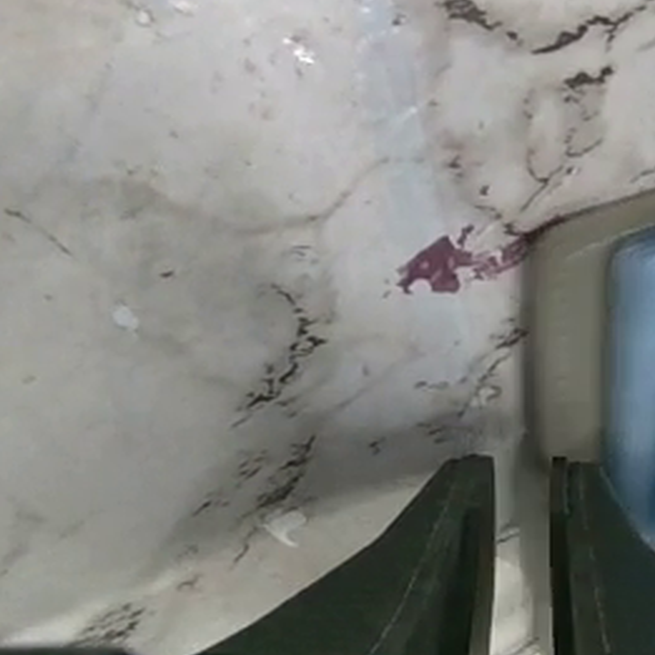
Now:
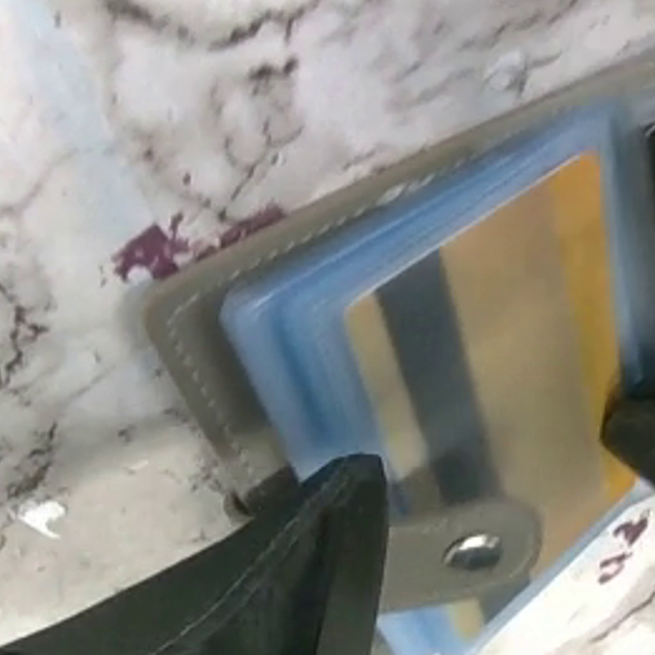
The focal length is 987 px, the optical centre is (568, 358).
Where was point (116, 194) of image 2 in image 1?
[415, 204]
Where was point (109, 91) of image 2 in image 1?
[430, 96]
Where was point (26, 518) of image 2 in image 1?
[270, 527]
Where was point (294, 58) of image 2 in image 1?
[611, 65]
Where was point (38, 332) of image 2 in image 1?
[316, 344]
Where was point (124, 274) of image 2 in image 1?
[406, 287]
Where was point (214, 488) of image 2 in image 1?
hidden
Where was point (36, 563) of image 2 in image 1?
[271, 570]
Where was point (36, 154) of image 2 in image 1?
[349, 162]
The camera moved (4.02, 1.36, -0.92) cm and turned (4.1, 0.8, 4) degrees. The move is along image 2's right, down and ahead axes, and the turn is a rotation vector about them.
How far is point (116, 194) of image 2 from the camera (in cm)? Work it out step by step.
Same point in image 1: (415, 204)
Lens distortion: small
With the camera's turn undone = (415, 204) rotated by (-4.1, -0.8, -4) degrees = (394, 287)
Shift in x = 394 - 116 = 278 px
Pixels from centre = 394 - 568 = -174 px
Depth = (focal length * move right - pixels from centre * move ahead) / shift = (987 * 4.02 - (-174) * (-0.92)) / 278 = (3967.74 - 160.08) / 278 = 3807.66 / 278 = 13.7 cm
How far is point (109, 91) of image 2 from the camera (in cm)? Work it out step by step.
Same point in image 1: (430, 96)
Lens distortion: small
With the camera's turn undone = (430, 96) rotated by (-4.1, -0.8, -4) degrees = (403, 180)
Shift in x = 403 - 109 = 294 px
Pixels from centre = 403 - 568 = -165 px
Depth = (focal length * move right - pixels from centre * move ahead) / shift = (987 * 4.02 - (-165) * (-0.92)) / 294 = (3967.74 - 151.8) / 294 = 3815.94 / 294 = 13.0 cm
